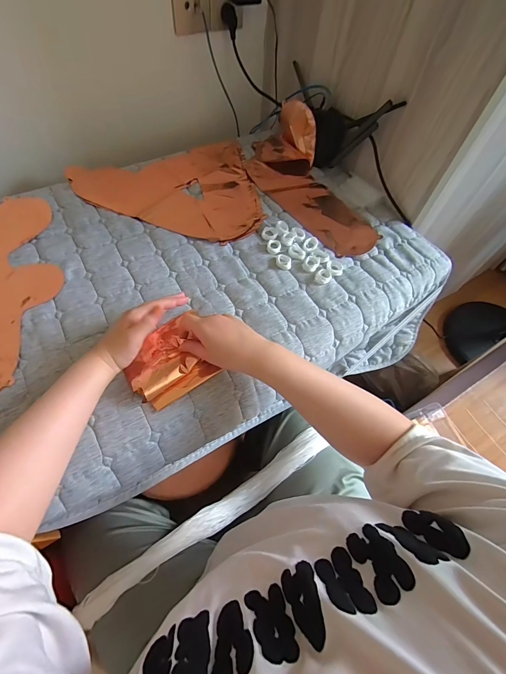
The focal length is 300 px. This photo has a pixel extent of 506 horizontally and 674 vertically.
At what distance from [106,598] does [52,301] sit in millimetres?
480

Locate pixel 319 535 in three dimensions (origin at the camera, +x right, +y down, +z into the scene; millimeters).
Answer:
(66, 196, 300)

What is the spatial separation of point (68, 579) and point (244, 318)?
546 millimetres

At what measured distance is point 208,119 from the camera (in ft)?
2.579

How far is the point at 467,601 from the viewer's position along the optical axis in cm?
19.4

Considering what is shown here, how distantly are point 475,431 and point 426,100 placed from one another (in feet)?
2.524

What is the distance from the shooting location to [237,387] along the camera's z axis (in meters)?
0.466

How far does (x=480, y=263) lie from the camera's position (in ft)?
3.768

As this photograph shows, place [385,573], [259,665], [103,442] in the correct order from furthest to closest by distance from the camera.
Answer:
[103,442] → [385,573] → [259,665]

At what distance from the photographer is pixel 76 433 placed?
0.368m

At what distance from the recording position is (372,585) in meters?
0.232

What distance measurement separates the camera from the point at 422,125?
0.544 m

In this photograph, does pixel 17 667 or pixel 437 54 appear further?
pixel 437 54

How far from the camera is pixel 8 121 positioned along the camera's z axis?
65.7 centimetres

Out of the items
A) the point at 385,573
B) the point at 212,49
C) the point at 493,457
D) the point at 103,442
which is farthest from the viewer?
the point at 493,457

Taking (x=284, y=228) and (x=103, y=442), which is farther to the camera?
(x=284, y=228)

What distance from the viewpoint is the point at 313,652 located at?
0.207 metres

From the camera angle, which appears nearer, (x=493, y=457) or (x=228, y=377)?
(x=228, y=377)

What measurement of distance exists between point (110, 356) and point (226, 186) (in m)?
0.466

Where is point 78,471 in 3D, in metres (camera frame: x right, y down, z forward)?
(-0.224, 0.172, 0.389)

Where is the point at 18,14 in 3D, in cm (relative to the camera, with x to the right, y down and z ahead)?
(-44.9, -61.8, 58.4)

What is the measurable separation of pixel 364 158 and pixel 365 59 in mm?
166

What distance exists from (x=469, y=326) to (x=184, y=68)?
154.8cm
